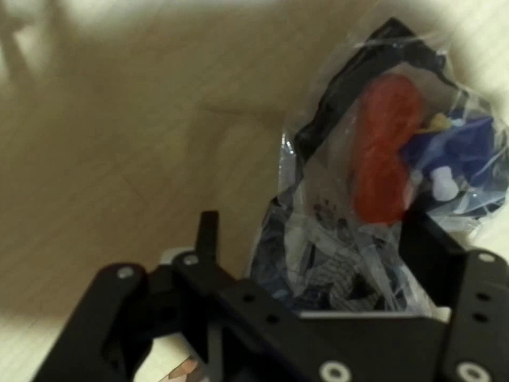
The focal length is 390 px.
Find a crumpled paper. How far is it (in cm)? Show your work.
Pixel: (379, 154)
Opposite edges: (372, 223), (397, 75)
Size in pixels = √((397 - 372)² + (223 - 75)²) = 150 px
Physical size ≈ 5.7 cm
Distance from the camera = focal length · physical size / size in pixels = 390 · 5.7 / 150 = 14.8 cm
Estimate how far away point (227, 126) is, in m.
0.197
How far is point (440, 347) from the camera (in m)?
0.081
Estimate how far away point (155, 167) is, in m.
0.208
